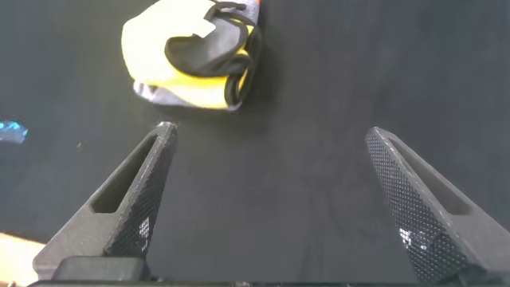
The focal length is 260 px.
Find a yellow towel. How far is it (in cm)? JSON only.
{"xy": [172, 68], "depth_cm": 29.9}
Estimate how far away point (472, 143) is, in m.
0.34
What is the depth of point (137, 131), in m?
0.41
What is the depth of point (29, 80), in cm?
46.3
